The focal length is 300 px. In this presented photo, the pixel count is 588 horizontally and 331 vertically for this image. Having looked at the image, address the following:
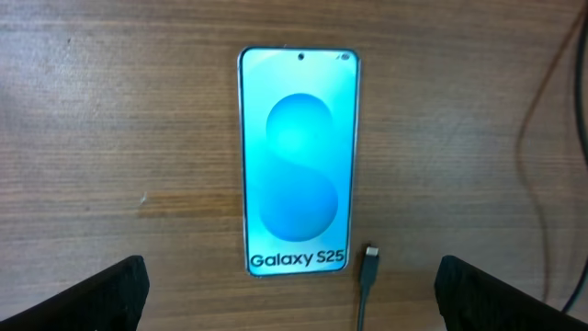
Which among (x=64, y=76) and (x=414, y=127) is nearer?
(x=64, y=76)

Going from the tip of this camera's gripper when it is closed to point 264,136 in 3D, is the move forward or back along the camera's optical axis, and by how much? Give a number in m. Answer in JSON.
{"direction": "forward", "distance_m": 0.082}

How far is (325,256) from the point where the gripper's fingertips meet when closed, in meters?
0.114

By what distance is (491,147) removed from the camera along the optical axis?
212mm

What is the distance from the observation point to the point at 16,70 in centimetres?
15.7

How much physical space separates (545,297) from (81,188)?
1.217ft

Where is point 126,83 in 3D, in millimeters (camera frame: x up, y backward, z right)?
(47, -166, -95)

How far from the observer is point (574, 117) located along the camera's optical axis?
0.713 ft

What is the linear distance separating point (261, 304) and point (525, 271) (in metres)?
0.220

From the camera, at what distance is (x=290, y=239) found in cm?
19.6

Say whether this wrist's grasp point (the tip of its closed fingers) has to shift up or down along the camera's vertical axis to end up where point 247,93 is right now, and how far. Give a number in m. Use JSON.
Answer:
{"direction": "up", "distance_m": 0.075}

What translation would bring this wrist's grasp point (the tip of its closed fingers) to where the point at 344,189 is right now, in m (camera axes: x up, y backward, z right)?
(0.019, -0.098, 0.034)

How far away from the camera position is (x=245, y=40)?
0.170 metres

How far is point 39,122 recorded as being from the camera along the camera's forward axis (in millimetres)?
165

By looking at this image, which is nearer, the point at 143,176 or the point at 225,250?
the point at 143,176

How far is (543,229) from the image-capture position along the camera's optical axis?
0.239 metres

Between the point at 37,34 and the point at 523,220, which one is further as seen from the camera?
the point at 523,220

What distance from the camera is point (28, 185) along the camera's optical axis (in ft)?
0.563

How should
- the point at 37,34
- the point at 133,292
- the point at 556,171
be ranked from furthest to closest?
1. the point at 556,171
2. the point at 37,34
3. the point at 133,292

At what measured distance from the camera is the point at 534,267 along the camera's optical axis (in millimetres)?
248

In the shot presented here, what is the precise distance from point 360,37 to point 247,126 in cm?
8.7

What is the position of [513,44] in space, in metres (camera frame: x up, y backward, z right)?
(0.081, -0.196, 0.145)

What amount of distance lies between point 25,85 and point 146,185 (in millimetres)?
81

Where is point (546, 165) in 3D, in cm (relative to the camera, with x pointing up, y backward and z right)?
(0.1, -22.4, 19.1)

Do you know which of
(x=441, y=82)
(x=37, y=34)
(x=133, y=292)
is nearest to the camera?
(x=133, y=292)

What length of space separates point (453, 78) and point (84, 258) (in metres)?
0.265

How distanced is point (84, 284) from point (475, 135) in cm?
23.0
